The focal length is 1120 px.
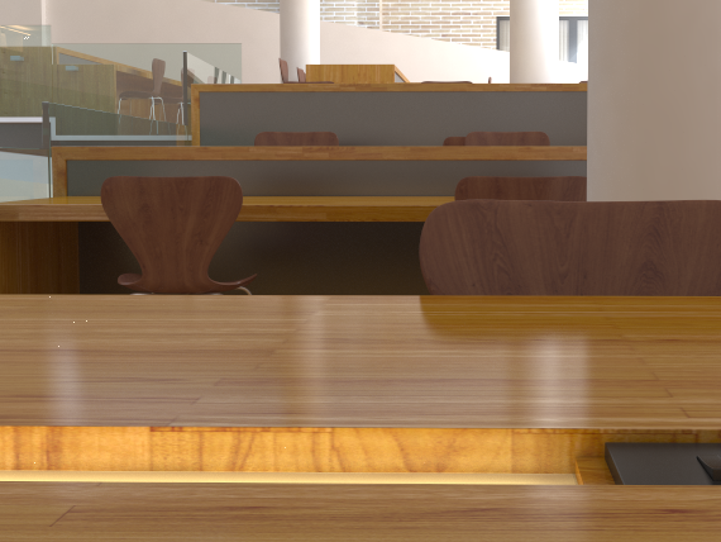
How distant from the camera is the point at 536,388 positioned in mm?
625

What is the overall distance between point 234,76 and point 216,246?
258 inches

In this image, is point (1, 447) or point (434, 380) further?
point (434, 380)

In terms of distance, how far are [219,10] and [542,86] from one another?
26.2ft

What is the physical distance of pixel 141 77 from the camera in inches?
377

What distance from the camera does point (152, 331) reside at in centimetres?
85

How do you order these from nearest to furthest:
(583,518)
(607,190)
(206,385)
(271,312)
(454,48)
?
(583,518)
(206,385)
(271,312)
(607,190)
(454,48)

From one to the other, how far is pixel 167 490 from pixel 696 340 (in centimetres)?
46

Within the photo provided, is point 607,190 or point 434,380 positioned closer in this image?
point 434,380

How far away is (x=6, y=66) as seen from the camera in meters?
9.68

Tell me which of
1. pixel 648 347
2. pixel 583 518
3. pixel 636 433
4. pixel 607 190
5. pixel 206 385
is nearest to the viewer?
pixel 583 518

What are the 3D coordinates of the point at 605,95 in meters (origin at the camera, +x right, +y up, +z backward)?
(0.57, 0.41, -2.55)

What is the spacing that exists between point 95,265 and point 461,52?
10100 mm

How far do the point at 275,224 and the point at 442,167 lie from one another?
63 centimetres

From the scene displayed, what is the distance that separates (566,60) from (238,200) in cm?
1130

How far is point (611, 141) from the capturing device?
2.54 m

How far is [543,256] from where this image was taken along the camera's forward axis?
1255mm

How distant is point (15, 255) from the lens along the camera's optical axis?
3.60m

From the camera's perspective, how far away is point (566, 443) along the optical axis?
532 mm

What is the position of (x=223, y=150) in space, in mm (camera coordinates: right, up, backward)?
(-493, 438, -4099)

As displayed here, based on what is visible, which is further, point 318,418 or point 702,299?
point 702,299

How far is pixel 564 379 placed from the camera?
65 centimetres

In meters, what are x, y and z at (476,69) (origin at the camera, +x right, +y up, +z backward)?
(1.42, 2.48, -13.64)
